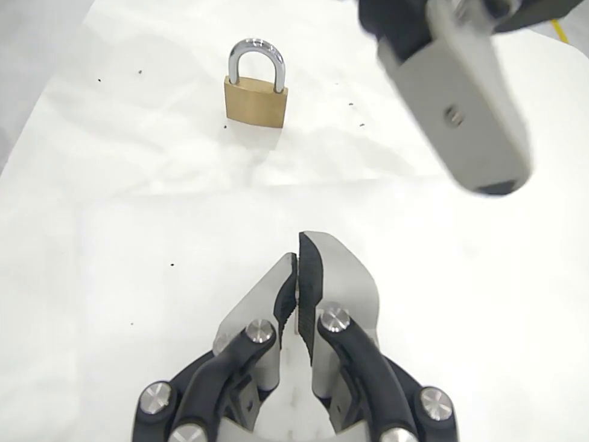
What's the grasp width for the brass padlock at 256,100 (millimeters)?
43

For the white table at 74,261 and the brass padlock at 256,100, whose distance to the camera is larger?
brass padlock

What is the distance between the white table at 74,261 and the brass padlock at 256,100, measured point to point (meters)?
0.16

